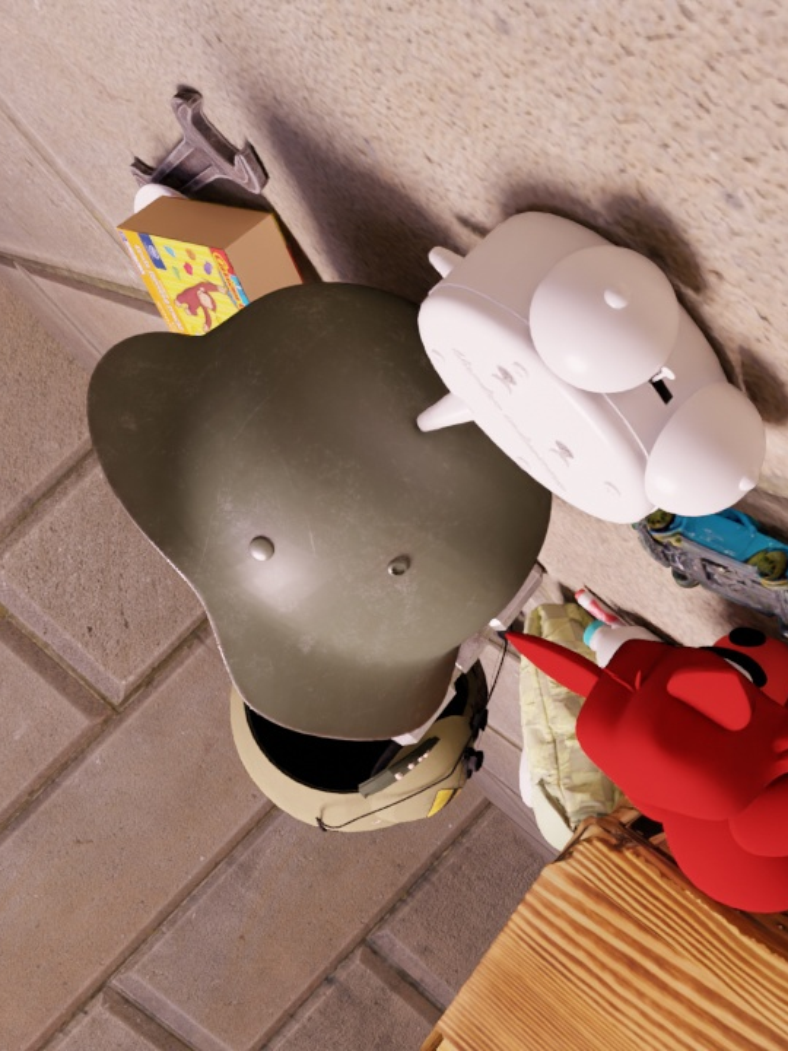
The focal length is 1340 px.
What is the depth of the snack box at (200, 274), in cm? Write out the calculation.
Opposite edges: (145, 288), (277, 221)
Actual size ≈ 9.4 cm
Apparent size = √((277 - 145)² + (288 - 221)²) = 148 px
Depth = focal length · actual size / apparent size = 1340 · 9.4 / 148 = 85.1 cm
